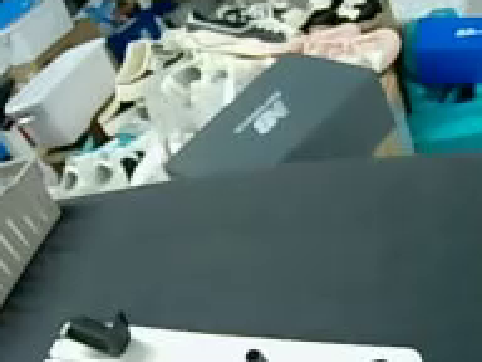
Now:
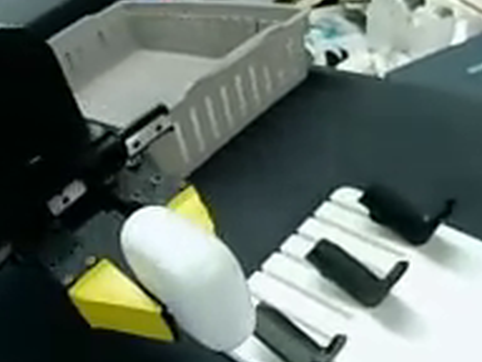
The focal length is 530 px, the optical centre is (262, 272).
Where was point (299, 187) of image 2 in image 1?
[47, 327]
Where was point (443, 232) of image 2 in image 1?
[139, 335]
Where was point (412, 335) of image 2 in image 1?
out of view
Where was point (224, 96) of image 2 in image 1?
out of view
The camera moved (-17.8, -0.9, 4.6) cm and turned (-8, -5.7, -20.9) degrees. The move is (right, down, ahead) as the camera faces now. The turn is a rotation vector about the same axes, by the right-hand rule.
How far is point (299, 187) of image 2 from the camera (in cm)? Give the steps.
In image 1: (47, 327)
Lens distortion: too large to triangulate
Depth by eye: about 43.4 cm
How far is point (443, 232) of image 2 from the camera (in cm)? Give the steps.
In image 1: (139, 335)
Lens distortion: too large to triangulate
Depth by eye: about 35.3 cm
